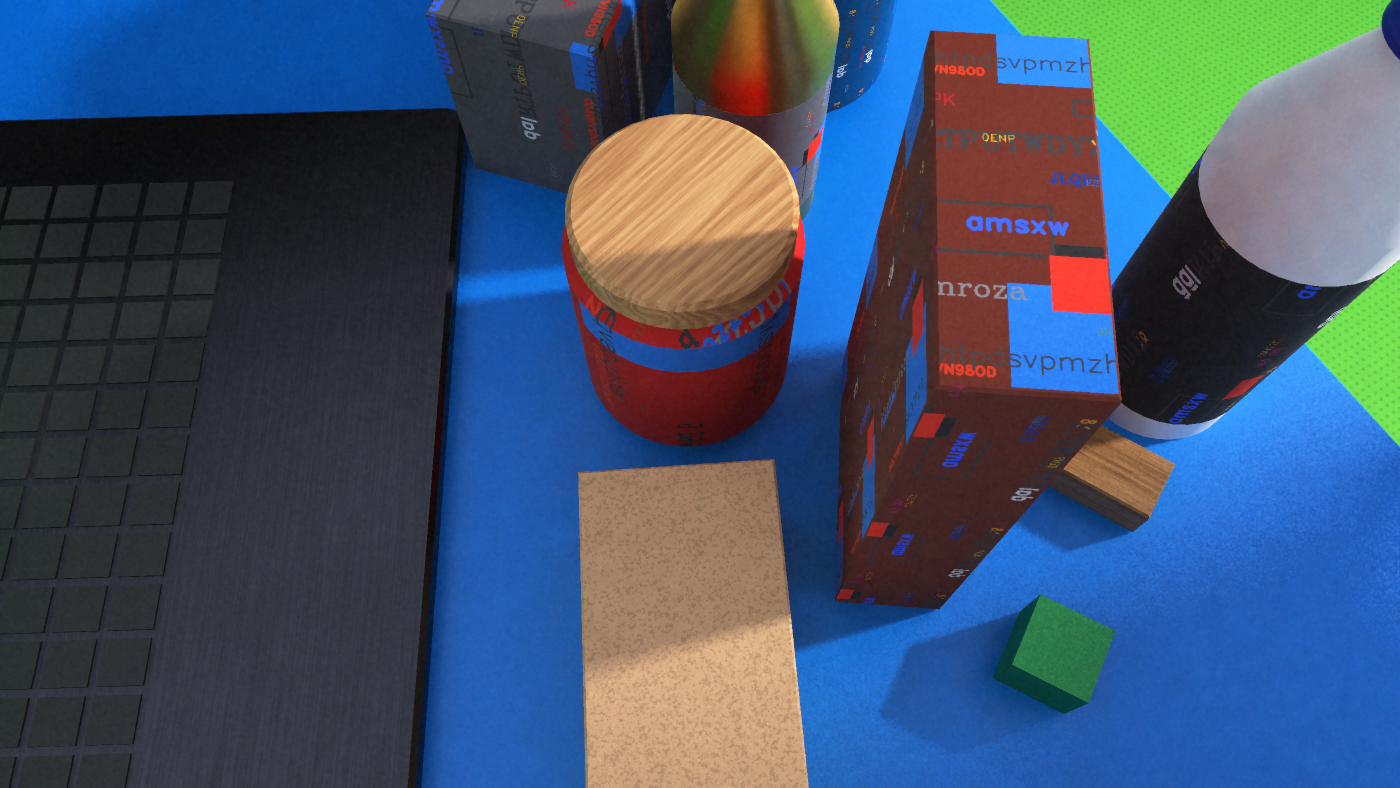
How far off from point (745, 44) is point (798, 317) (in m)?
0.12

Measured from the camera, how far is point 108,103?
480mm

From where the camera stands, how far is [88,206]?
0.44m

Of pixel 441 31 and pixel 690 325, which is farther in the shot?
pixel 441 31

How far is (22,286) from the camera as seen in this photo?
1.398ft

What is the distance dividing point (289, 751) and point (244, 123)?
0.868 feet

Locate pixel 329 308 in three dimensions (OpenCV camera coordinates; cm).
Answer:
(-14.7, -3.4, 42.2)

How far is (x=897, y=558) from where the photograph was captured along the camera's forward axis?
328mm

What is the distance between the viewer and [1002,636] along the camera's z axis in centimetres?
38.0

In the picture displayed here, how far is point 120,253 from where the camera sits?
1.418 ft

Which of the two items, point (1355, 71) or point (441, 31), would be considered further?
point (441, 31)

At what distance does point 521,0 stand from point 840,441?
0.651ft

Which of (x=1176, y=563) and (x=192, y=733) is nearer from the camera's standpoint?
(x=192, y=733)

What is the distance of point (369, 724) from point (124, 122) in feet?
0.94

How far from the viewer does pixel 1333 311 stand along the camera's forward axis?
321 mm

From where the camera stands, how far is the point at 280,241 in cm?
43.5

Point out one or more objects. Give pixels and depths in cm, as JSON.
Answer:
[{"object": "jar", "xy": [684, 275], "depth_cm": 31.6}, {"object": "block", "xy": [1054, 655], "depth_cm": 35.1}]

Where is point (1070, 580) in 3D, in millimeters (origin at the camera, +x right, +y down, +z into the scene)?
(135, 68, 388)
